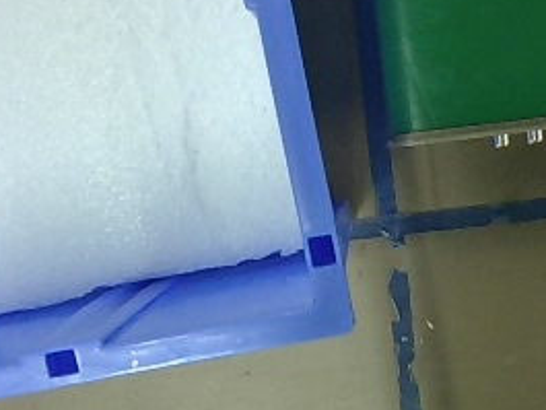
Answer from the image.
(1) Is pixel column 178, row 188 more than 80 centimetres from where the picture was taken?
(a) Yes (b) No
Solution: b
